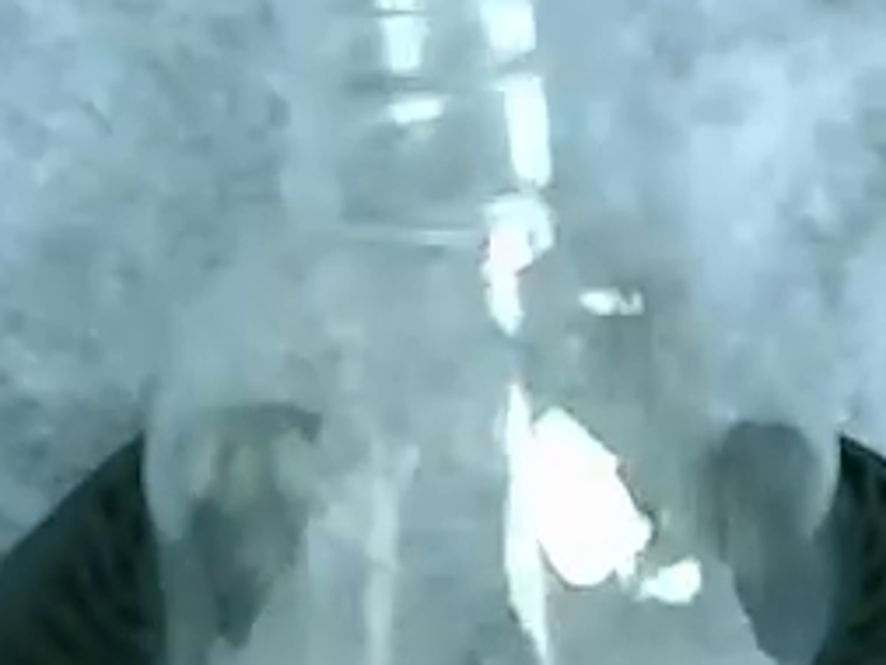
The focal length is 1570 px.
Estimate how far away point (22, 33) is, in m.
0.11
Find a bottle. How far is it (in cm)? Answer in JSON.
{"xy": [474, 575], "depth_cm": 10.2}
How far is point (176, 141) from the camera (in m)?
0.11
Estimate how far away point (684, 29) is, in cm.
10.5
